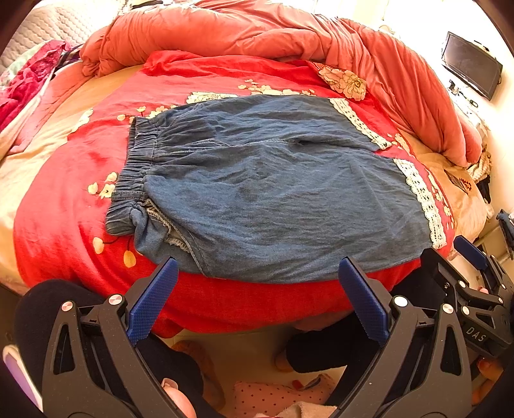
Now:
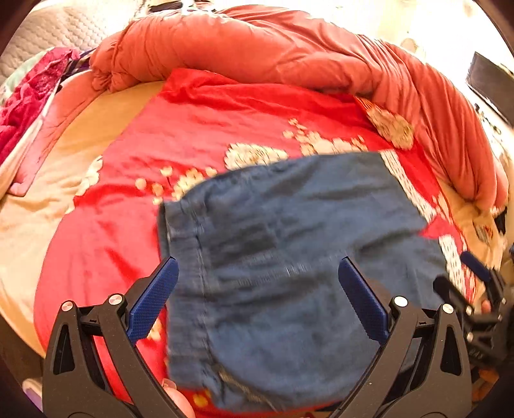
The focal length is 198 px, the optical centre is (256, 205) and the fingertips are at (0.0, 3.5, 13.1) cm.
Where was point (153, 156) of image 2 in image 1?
[132, 101]
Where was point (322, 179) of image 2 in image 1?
[265, 107]
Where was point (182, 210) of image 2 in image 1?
[148, 121]
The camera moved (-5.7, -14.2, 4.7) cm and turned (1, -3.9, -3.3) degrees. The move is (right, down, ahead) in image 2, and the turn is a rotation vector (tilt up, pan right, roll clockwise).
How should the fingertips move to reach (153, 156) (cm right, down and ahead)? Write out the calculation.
Same point in image 1: (132, 101)
Lens distortion: too large to triangulate
Depth by eye ≈ 28.3 cm
Right of the camera ≈ -16.7 cm
Down from the camera ≈ -7.9 cm
From the fingertips = (right, down, depth) − fingertips = (-16.7, -7.9, 28.3) − (0.0, 3.5, 13.1) = (-16.7, -11.4, 15.2) cm
Would closing now pinch that exact spot? no
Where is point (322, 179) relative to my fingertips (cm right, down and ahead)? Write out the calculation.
Same point in image 1: (265, 107)
Lens distortion: too large to triangulate
Depth by eye ≈ 30.9 cm
Right of the camera ≈ 10.8 cm
Down from the camera ≈ -4.2 cm
From the fingertips = (right, down, depth) − fingertips = (10.8, -4.2, 30.9) − (0.0, 3.5, 13.1) = (10.8, -7.7, 17.8) cm
Would closing now pinch that exact spot? no
